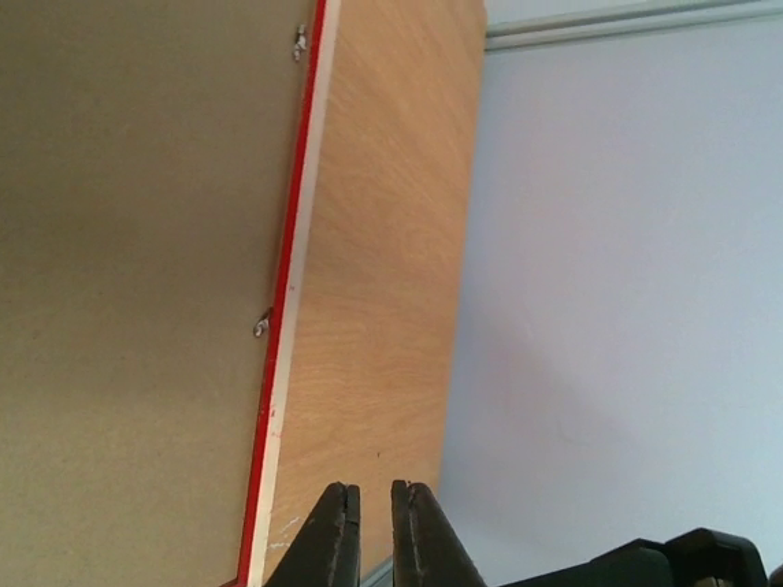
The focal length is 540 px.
The brown backing board at (118, 136) lies ahead of the gripper tips, along the gripper axis, by 0.15 metres.
The planar move that aligns the end effector with the brown backing board at (118, 136) is 0.10 metres left and 0.05 metres up.
